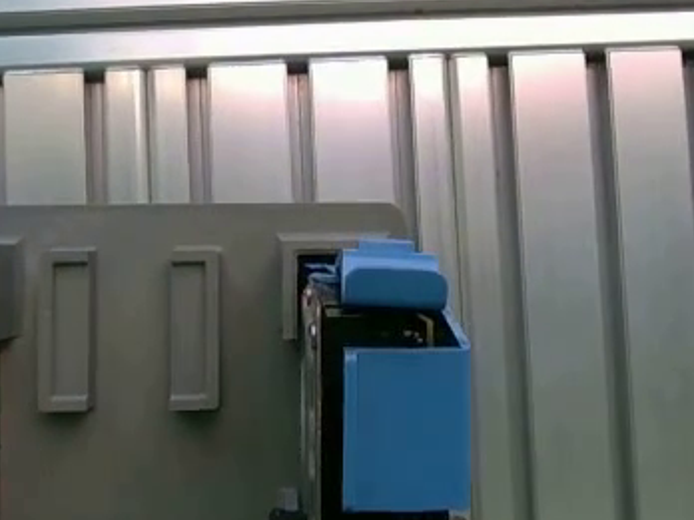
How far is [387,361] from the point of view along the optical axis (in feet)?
0.399

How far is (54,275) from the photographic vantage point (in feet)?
0.932

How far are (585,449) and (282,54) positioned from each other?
0.193 metres

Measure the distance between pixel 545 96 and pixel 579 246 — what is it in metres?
0.060

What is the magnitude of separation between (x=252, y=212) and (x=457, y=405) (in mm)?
185

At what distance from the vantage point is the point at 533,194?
1.018ft

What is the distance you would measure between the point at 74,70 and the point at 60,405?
12.6 cm

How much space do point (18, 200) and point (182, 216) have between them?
64 mm

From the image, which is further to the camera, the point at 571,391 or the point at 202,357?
the point at 571,391

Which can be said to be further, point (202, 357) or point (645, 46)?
point (645, 46)

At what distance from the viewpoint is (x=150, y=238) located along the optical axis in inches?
11.50

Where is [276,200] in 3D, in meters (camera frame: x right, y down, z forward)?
(-0.027, -0.023, 0.302)

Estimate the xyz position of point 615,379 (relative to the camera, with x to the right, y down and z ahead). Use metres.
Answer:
(0.105, 0.046, 0.315)

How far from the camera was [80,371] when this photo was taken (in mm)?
286

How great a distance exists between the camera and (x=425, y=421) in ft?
0.402

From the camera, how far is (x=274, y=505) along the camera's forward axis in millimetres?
298

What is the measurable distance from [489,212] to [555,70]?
0.062 metres

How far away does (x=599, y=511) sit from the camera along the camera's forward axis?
313 mm

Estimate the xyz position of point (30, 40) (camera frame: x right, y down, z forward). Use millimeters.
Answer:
(-122, -85, 295)

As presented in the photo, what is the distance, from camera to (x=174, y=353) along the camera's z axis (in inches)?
11.37

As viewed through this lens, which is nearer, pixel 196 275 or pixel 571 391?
pixel 196 275
